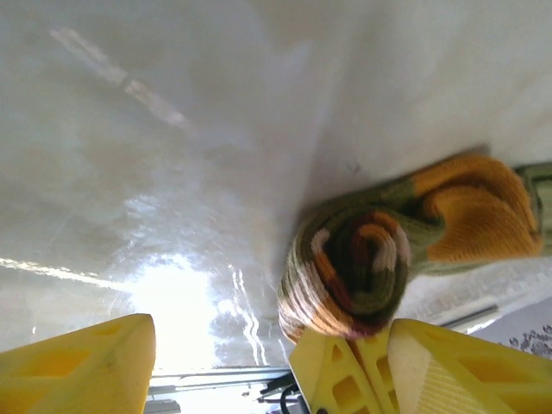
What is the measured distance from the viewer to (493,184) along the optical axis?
0.379ft

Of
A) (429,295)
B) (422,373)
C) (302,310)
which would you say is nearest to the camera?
(422,373)

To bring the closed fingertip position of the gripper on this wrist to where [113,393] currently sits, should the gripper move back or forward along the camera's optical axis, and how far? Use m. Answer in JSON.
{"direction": "back", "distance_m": 0.023}

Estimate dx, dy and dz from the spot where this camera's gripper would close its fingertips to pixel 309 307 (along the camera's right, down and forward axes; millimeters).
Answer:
(12, -1, 21)

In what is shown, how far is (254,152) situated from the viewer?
3.33 inches

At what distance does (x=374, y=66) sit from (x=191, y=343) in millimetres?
177

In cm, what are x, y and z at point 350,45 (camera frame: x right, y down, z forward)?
(1.6, -3.3, 6.8)

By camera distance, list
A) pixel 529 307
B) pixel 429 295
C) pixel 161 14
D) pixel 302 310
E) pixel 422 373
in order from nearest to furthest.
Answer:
pixel 161 14 < pixel 422 373 < pixel 302 310 < pixel 429 295 < pixel 529 307

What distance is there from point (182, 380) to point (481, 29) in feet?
0.923

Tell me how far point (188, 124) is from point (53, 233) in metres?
0.048

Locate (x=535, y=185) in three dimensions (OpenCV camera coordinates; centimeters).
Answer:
(10.4, -1.0, 13.1)

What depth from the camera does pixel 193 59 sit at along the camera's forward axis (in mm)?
61

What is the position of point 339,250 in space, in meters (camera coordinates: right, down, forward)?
(0.023, 0.013, 0.111)

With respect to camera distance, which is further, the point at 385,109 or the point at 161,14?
the point at 385,109

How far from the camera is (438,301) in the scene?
1.024ft

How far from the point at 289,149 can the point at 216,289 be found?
80 mm

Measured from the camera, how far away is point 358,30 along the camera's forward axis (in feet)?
0.216

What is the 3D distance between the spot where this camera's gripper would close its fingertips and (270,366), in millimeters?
254

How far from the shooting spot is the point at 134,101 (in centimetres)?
6.4

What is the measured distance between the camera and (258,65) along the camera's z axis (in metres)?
0.066

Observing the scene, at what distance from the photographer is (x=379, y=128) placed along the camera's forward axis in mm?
92

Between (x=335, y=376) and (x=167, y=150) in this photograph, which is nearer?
(x=167, y=150)

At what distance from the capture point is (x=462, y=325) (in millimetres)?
462

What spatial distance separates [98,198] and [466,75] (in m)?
0.096

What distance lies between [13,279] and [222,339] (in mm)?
132

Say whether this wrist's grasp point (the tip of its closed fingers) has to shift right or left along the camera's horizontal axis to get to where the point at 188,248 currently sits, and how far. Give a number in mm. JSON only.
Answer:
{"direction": "left", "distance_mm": 28}

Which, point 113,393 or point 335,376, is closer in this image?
point 113,393
